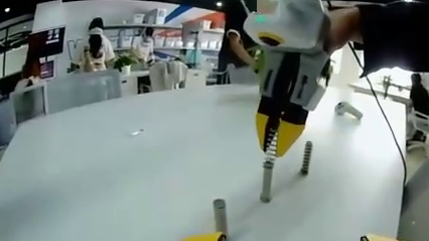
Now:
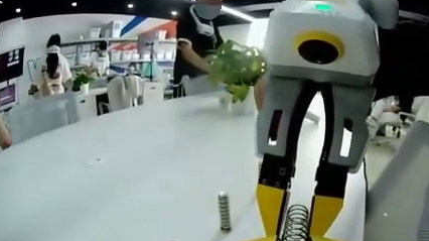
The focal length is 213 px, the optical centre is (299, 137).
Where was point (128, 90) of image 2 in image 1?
[171, 74]
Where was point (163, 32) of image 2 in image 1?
[208, 22]
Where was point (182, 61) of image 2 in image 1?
[229, 50]
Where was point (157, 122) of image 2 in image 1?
[201, 104]
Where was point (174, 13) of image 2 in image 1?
[219, 4]
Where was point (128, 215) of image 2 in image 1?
[167, 180]
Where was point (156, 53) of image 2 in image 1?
[200, 42]
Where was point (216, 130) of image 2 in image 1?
hidden
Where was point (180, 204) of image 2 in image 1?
[222, 175]
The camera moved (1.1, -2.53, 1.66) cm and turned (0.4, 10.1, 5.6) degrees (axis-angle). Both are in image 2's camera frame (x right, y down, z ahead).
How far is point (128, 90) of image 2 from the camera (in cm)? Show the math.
Match in image 1: (171, 74)
Lens distortion: too large to triangulate
Depth: about 201.5 cm
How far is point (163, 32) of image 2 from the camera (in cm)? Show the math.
Match in image 1: (208, 22)
Lens distortion: too large to triangulate
Depth: about 344.0 cm
